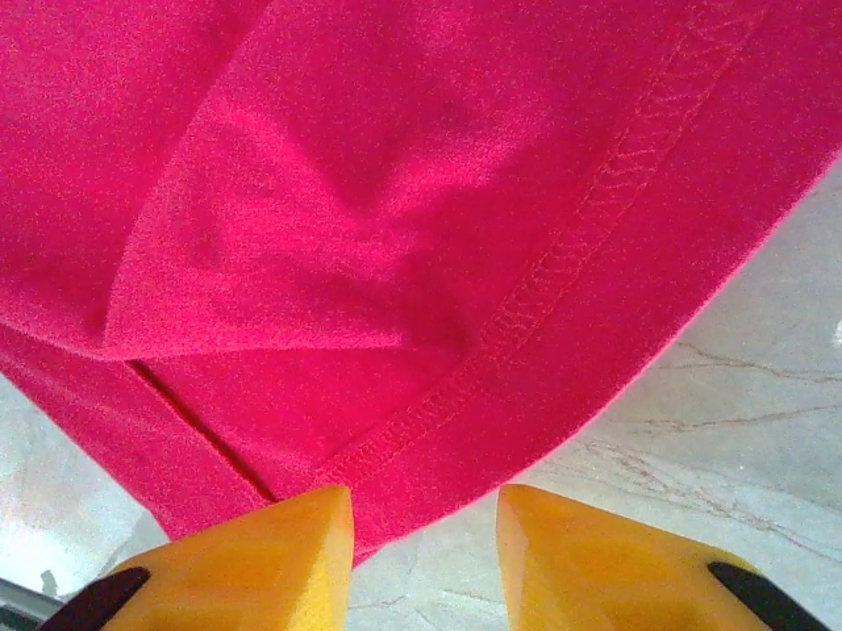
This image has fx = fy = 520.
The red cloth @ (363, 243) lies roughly 4.9 centimetres from the fingertips.
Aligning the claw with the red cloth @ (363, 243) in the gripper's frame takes 1.1 centimetres to the left and 4.4 centimetres up.
